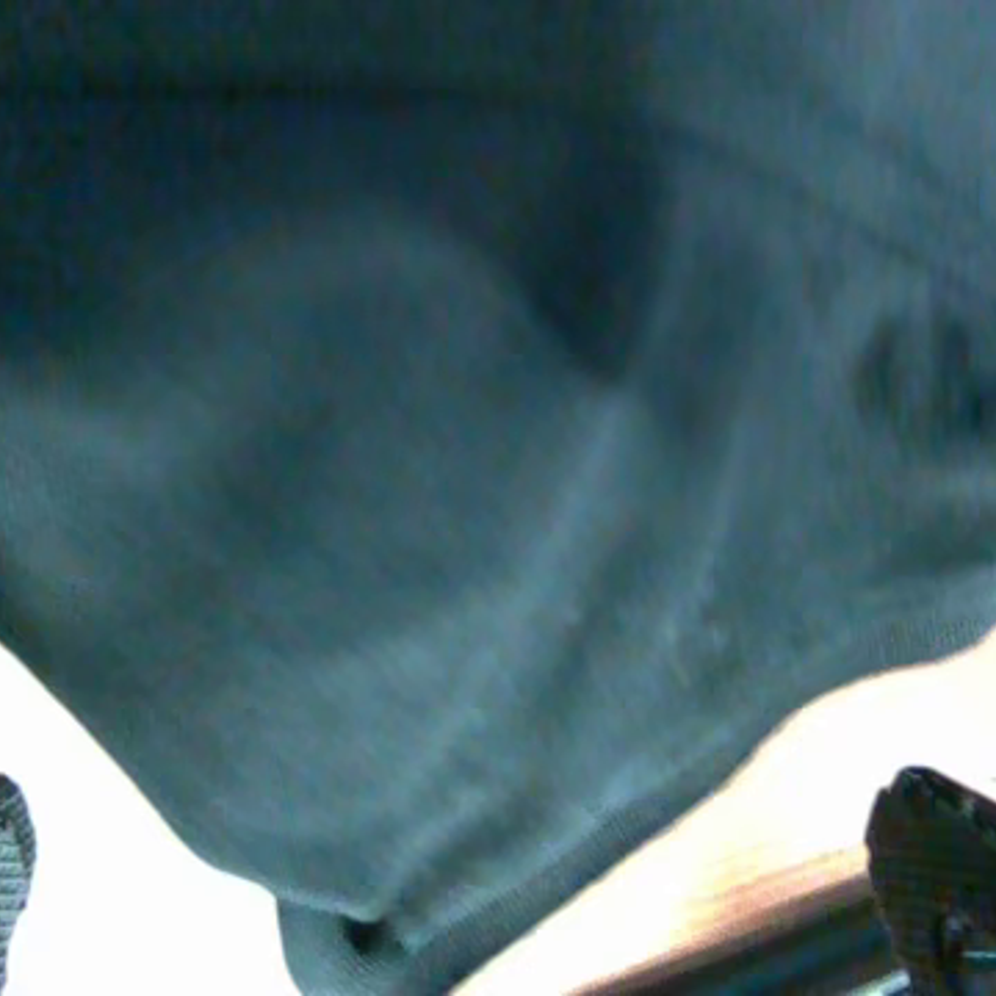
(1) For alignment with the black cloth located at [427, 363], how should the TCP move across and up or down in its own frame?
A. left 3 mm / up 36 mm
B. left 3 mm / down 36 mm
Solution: A
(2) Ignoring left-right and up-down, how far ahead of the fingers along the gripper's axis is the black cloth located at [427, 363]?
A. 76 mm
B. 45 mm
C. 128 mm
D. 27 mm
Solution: B
